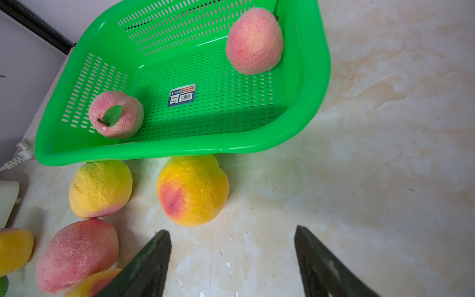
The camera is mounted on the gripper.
### Still short of the green basket seen at (152, 45) after the jaws advance 10cm straight ahead?
Yes.

### Tell me the distance from the camera to the small label seen at (182, 95). Give it in cm. Answer in a sentence.
The distance between the camera and the small label seen at (182, 95) comes out to 30.0cm.

### Give me the side offset to the green basket seen at (152, 45), measured from the fingertips. Give it in cm. Answer in a sentence.
Lining my fingers up with the green basket seen at (152, 45) takes a sideways move of 16.3cm left.

